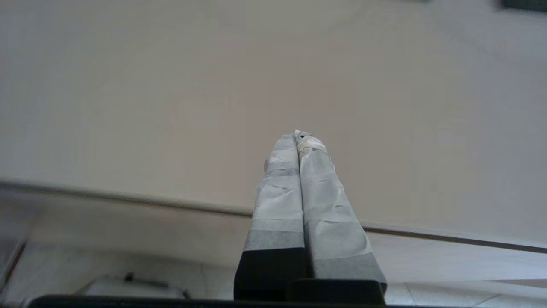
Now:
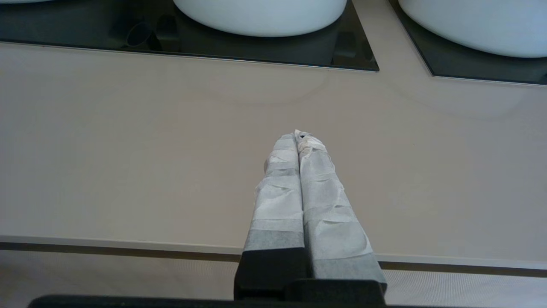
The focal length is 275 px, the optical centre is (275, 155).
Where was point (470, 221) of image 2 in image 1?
[513, 194]
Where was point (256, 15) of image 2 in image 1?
out of view
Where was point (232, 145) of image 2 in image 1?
[246, 87]
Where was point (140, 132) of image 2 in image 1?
[141, 67]
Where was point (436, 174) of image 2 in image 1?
[482, 136]
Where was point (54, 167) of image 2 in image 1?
[47, 104]
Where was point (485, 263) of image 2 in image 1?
[521, 241]
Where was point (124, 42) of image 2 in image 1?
out of view
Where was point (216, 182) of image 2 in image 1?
[227, 131]
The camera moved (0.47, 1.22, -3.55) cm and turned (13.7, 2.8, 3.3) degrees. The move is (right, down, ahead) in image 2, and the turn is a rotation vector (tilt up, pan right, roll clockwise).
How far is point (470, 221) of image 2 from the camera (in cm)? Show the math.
Match in image 1: (513, 194)
Lens distortion: small
Without the rotation = (513, 194) rotated by (-13.7, -2.8, -3.3) degrees = (507, 248)
Disparity in x = 507 - 470 = 37 px
Pixels from centre = 507 - 275 = 232 px
Depth = (focal length · move right - pixels from centre · move ahead) / disparity = (275 · 0.47 - 232 · (-3.55)) / 37 = (129.25 - (-823.6)) / 37 = 952.85 / 37 = 25.8 cm
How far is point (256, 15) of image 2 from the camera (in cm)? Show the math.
Match in image 1: out of view, so can't triangulate
Depth by eye ≈ 38.9 cm
